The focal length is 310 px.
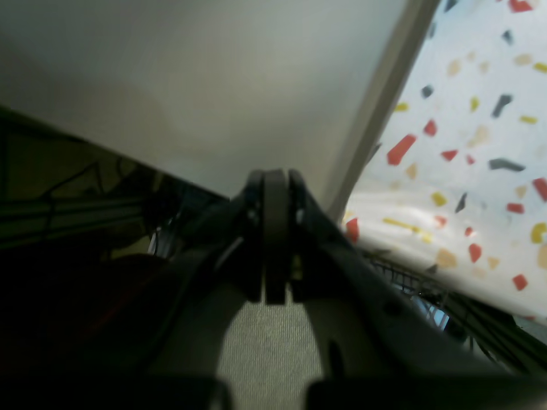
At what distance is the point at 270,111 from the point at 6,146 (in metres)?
1.282

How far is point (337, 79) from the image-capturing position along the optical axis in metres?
0.188

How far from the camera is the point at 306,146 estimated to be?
0.191 m

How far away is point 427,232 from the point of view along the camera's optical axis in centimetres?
17.7

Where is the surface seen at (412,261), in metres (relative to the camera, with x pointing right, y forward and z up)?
(0.077, 0.172, -0.031)

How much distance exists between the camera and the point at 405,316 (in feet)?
0.200

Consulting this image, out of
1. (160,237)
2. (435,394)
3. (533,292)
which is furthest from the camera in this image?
(160,237)

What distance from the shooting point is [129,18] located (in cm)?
19.5

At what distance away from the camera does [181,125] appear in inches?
7.71

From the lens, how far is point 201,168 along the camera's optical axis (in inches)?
7.75

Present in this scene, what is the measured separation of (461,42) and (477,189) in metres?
0.083

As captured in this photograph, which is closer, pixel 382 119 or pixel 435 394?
pixel 435 394

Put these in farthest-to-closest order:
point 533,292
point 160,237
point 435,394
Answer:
point 160,237
point 533,292
point 435,394

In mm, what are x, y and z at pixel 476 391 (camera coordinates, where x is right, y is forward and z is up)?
(25, 38, -23)

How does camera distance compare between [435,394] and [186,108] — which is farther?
[186,108]

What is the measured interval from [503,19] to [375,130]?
0.094 m

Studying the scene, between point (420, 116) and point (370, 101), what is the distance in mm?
30

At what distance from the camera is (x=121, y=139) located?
0.652 feet

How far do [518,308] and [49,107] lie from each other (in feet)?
1.016

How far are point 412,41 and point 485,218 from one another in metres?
0.112

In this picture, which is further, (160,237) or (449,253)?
(160,237)

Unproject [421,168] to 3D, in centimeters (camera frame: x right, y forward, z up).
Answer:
(8.6, 18.1, 2.1)

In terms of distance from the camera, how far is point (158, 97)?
19.6 cm
